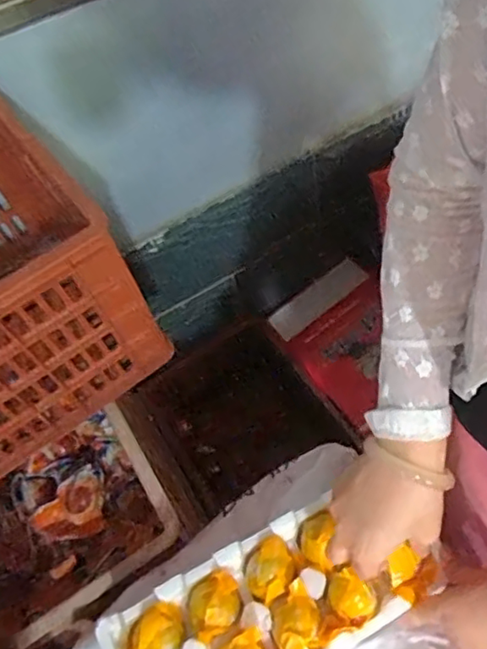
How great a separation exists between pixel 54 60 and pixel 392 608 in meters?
0.68

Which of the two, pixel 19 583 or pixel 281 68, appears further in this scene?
pixel 281 68

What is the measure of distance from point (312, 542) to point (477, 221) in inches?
12.33

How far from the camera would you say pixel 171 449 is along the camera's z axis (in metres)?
1.33

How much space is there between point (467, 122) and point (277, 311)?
984 mm

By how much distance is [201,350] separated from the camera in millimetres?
1286

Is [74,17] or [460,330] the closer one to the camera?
[460,330]

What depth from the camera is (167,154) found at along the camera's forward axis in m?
0.90

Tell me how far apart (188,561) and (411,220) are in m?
0.39

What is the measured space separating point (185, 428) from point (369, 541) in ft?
3.09

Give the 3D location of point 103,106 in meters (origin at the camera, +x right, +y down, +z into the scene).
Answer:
(-0.173, -0.285, 0.786)

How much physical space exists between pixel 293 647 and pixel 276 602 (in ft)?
0.13

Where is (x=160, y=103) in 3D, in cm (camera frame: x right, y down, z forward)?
(-10.8, -30.9, 82.9)

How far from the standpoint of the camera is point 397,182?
40.5 centimetres

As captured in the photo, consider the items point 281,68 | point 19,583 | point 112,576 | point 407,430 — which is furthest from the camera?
point 281,68

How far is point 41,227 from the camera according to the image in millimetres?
847

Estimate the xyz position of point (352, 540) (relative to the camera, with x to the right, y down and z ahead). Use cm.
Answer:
(8.6, 16.1, 43.6)

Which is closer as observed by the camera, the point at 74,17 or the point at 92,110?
the point at 74,17

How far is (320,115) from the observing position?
99.7 cm

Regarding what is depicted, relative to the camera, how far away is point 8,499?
0.78 m

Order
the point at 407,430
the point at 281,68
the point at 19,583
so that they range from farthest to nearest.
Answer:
the point at 281,68 → the point at 19,583 → the point at 407,430

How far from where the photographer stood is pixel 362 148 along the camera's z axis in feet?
3.56

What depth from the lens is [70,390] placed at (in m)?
0.67
